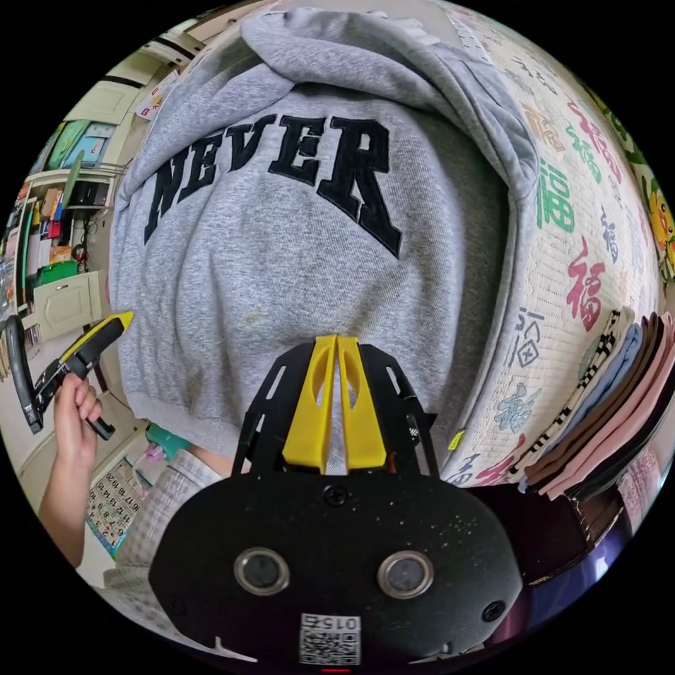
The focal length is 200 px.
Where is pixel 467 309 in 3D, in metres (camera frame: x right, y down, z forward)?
(0.163, -0.036, 0.219)

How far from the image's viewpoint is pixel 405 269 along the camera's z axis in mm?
209

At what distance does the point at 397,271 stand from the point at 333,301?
8.2 centimetres

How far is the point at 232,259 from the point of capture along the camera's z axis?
0.231 m

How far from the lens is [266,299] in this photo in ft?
0.798

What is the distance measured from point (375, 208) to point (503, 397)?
35.3cm

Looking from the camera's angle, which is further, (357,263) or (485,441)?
(485,441)

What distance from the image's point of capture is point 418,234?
0.190 meters

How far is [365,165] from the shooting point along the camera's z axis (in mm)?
177

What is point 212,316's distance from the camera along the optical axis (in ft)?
0.851

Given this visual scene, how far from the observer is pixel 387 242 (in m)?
0.203

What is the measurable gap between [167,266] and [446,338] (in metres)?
0.421

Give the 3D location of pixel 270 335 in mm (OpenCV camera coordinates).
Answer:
(-88, -3, 255)

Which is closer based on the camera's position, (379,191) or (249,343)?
(379,191)

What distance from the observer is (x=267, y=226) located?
213 mm

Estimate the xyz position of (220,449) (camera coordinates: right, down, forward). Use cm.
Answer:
(-25.1, 23.5, 34.5)

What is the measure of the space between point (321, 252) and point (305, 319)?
0.268 ft

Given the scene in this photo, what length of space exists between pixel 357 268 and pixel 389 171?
0.121 m

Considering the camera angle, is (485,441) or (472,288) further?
(485,441)

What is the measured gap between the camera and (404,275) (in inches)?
8.31

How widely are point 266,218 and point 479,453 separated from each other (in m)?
0.553
